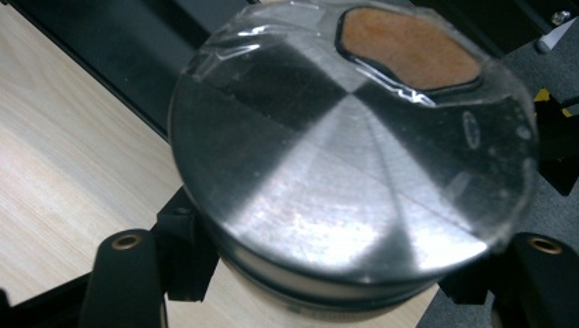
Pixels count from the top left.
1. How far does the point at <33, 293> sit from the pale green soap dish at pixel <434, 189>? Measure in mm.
I'd need a view that shows the pale green soap dish, and this one doesn't.
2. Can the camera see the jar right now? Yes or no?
Yes
